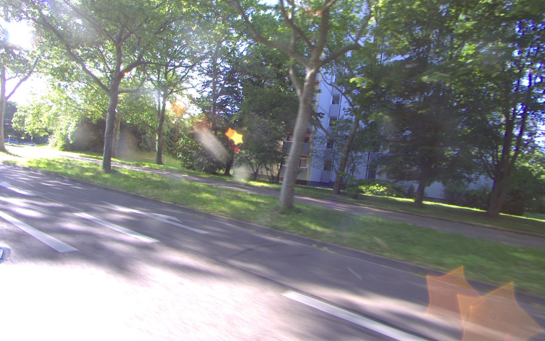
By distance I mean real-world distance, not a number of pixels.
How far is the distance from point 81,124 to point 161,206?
39.0 metres

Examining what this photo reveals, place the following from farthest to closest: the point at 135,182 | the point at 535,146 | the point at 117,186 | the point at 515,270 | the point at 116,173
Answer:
the point at 535,146, the point at 116,173, the point at 135,182, the point at 117,186, the point at 515,270

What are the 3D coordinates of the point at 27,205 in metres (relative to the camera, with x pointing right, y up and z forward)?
(-6.37, -0.68, 7.23)

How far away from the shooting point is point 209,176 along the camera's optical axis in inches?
872

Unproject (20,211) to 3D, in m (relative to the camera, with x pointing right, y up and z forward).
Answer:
(-5.88, -0.75, 6.48)

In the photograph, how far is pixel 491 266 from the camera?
588 cm

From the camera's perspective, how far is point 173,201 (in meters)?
10.0

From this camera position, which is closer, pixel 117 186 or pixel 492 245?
pixel 492 245

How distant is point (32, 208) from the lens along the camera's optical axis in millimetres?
6992

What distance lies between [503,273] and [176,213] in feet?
27.8

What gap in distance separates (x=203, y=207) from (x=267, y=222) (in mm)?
2575

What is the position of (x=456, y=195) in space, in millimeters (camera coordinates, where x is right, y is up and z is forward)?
(17192, -1575, 26373)

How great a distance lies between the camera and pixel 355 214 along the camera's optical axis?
427 inches

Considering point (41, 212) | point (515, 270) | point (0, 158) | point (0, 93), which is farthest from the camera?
point (0, 93)

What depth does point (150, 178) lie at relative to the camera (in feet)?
51.8

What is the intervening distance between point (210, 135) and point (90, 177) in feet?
37.7

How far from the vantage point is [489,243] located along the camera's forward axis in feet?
26.6

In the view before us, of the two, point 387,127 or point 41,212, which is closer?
point 41,212

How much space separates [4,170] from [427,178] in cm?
2256

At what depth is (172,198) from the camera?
10740 millimetres

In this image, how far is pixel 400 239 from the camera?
304 inches

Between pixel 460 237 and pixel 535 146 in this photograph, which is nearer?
pixel 460 237

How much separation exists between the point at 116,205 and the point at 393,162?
1313 centimetres
